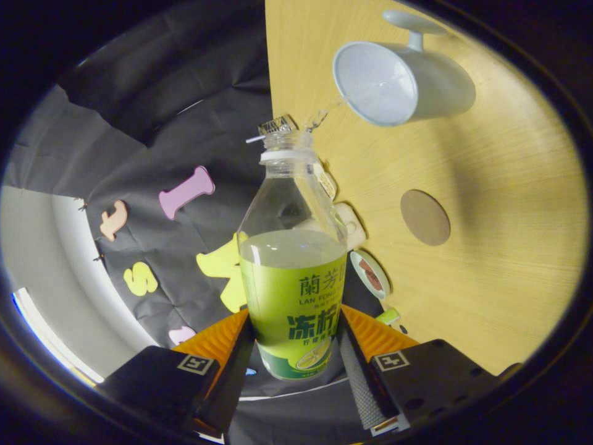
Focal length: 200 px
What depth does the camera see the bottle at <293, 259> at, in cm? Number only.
8.5
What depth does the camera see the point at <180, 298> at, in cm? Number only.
79.8
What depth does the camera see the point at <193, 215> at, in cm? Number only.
79.0
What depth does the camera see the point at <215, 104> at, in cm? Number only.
73.0
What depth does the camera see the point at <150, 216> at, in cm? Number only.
78.3
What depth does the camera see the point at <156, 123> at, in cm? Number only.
67.3
